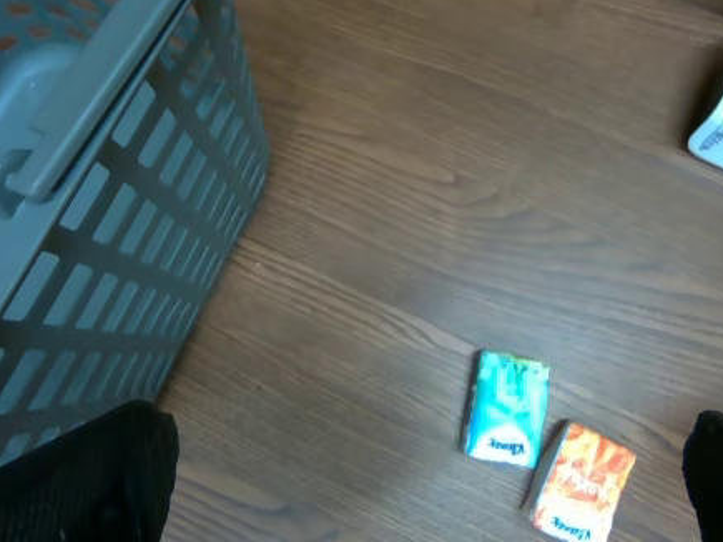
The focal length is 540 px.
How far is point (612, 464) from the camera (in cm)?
37.7
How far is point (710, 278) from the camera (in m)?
0.443
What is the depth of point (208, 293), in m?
0.385
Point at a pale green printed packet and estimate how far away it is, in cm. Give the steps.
Position in the image: (511, 391)
Edge pixels: (499, 460), (515, 357)
Apparent span = sqrt((515 - 499)^2 + (460 - 357)^2) = 104 px
True span: about 7.3 cm
Distance = focal length * true span / apparent span = 540 * 7.3 / 104 = 37.9 cm
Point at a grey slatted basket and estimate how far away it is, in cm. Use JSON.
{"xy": [82, 148], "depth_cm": 16.2}
